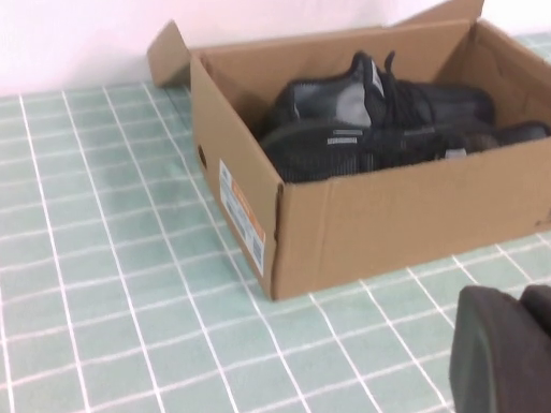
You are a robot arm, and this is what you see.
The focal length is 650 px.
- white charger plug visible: no
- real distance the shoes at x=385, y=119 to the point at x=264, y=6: 29.7 centimeters
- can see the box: yes
